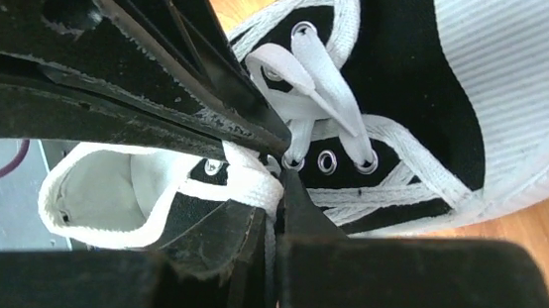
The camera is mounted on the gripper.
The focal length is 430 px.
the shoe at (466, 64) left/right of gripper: Right.
